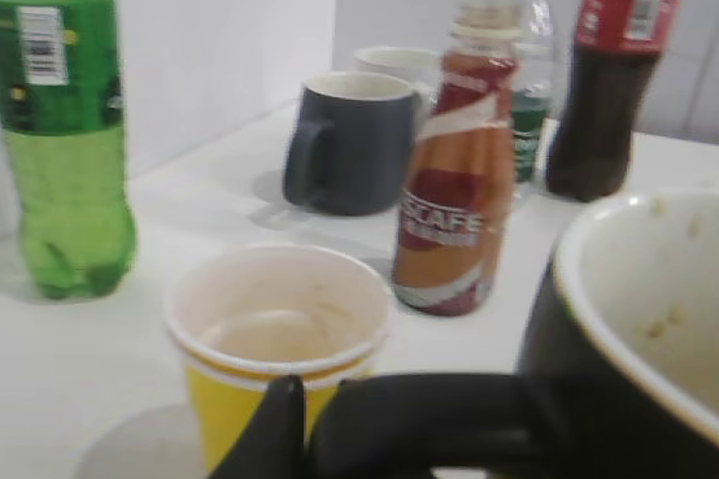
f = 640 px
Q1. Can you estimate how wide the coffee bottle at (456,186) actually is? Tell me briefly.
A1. Maybe 4.8 centimeters.

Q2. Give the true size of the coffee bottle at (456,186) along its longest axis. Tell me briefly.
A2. Around 15.6 centimeters, longest side.

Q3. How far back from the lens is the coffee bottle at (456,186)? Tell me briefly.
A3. Approximately 30.9 centimeters.

